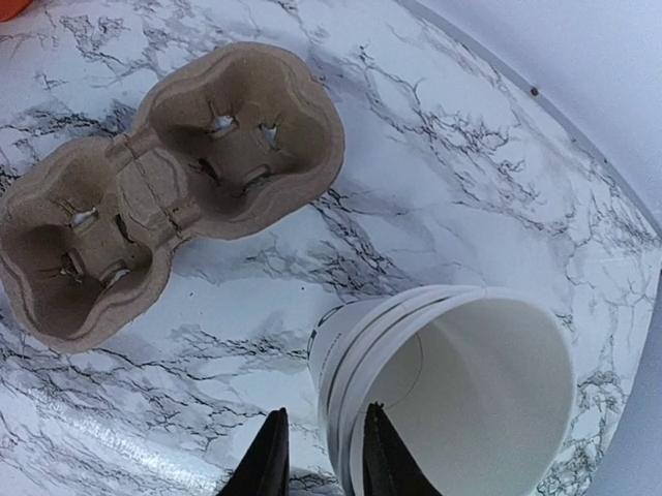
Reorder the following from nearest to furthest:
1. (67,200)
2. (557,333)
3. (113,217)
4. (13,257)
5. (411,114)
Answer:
(557,333) → (13,257) → (67,200) → (113,217) → (411,114)

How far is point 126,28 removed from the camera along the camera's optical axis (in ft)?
0.699

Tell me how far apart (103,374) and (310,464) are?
0.152 metres

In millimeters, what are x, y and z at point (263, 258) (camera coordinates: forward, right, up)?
(222, -37, -9)

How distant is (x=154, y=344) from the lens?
7.98 inches

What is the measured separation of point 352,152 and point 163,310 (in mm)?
163

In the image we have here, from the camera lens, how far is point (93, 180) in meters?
0.177

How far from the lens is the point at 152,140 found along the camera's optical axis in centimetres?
17.7

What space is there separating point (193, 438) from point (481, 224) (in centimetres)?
25.9

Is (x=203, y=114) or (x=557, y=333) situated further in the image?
(x=203, y=114)

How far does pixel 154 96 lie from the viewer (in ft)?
0.557

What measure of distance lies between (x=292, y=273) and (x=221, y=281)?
4.5 centimetres

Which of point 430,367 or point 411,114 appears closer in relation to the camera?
point 430,367

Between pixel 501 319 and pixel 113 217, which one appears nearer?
pixel 501 319

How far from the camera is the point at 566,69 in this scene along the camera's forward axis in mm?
266

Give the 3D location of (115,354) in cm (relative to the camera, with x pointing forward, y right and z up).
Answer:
(19.6, -13.3, -7.1)

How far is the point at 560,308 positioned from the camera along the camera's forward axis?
272 millimetres

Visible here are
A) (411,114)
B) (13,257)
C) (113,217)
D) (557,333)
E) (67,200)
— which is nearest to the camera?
(557,333)

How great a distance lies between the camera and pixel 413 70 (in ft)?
0.848

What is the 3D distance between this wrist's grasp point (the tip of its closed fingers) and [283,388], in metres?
0.133

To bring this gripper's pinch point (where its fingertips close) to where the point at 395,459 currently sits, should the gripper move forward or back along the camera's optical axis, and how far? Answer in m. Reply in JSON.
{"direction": "back", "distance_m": 0.027}

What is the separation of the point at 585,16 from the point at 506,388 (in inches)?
11.95

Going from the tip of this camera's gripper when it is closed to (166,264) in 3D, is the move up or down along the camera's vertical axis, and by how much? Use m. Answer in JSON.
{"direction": "up", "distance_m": 0.042}

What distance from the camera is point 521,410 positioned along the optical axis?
11.9cm

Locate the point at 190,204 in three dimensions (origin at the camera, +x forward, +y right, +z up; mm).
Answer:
(176, -68, 21)

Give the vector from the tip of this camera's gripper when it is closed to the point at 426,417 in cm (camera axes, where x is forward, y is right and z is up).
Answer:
(7.6, 5.5, -4.1)
